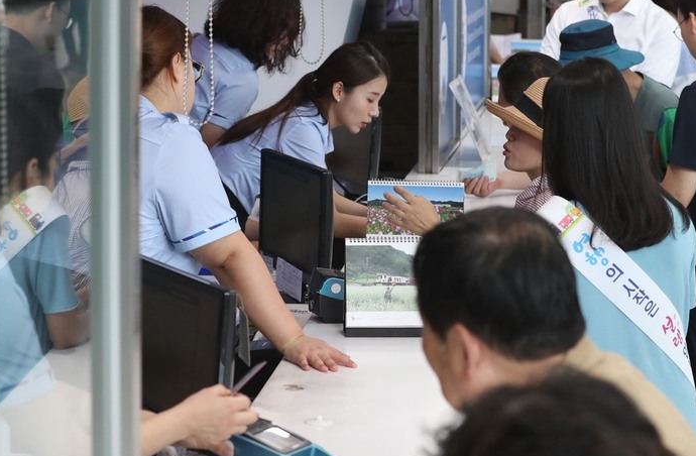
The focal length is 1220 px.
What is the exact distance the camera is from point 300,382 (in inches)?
105

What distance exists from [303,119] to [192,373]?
1.71 meters

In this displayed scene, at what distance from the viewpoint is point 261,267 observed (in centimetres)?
268

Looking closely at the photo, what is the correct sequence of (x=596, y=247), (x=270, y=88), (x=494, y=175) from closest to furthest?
(x=596, y=247), (x=494, y=175), (x=270, y=88)

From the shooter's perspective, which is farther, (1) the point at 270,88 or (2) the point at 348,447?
(1) the point at 270,88

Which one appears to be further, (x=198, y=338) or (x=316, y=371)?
(x=316, y=371)

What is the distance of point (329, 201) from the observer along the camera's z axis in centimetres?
302

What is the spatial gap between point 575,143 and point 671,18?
2.89 metres

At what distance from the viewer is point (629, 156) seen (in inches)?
92.9

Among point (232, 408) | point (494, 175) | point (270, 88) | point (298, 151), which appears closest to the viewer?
point (232, 408)

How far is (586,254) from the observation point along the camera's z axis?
7.65 feet

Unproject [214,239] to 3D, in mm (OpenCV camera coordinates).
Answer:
(-285, 25, 2610)

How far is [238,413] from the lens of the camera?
1985 millimetres

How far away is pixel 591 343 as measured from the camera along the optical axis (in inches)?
59.9

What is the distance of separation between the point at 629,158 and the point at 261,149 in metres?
1.40

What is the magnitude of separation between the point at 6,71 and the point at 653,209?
148cm

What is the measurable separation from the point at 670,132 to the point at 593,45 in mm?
447

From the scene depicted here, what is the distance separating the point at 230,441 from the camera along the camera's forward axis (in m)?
2.06

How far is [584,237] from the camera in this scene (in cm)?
232

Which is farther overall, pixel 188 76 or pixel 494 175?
pixel 494 175

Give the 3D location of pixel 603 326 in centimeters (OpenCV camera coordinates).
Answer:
(50, 19, 239)

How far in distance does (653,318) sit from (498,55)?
5466 millimetres

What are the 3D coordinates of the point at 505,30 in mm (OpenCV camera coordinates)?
(1156, -1444, 8904)
